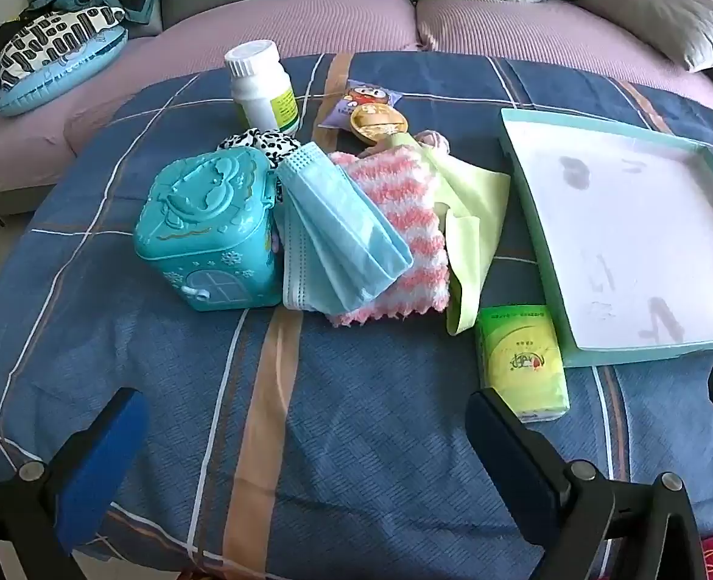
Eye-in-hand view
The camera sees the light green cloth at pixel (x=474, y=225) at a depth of 23.3 cm.
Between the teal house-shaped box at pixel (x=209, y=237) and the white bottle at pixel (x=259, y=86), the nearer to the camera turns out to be the teal house-shaped box.
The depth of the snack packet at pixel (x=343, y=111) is 32.5 cm.
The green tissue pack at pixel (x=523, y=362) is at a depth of 18.2 cm.
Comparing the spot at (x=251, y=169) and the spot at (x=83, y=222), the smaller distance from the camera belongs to the spot at (x=251, y=169).
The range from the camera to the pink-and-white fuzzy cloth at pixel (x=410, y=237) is 20.5 cm.
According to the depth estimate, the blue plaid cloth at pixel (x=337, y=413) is 19.7 cm from the camera.
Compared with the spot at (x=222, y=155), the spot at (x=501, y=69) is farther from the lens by 18.9 cm.
